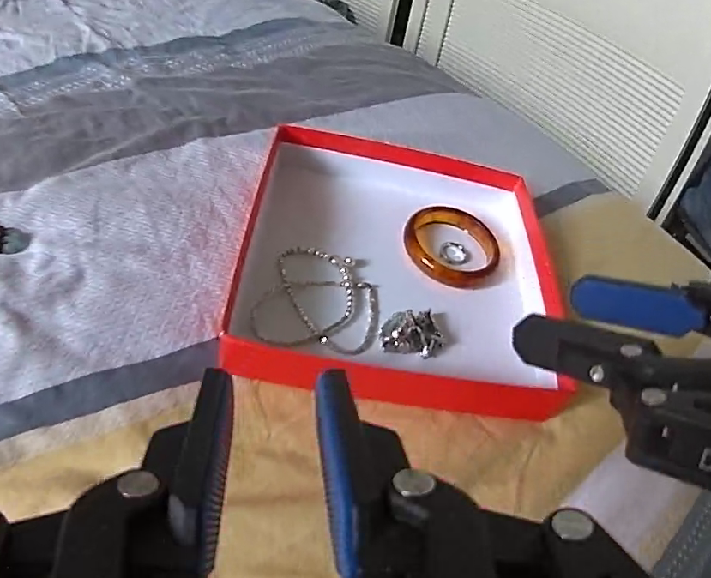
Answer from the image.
How far does the bedspread at 9,98 lie from the point of view of this shot? Tell me briefly.

Close to 0.422 m.

Is the camera closer to the point at 63,520 than to the point at 461,108?

yes

In this picture, how far from the camera is the point at 48,507? Tell me briefly.

It's 0.203 m away.

What's the depth of the point at 362,44 in this frame? Tell me briefly.

Roughly 0.651 m.

How do the point at 3,149 and the point at 225,551 compare, which is closer to the camera? Tell me briefly.

I'd say the point at 225,551.

please estimate depth for the point at 147,178
Tell me briefly.

Close to 0.371 m.

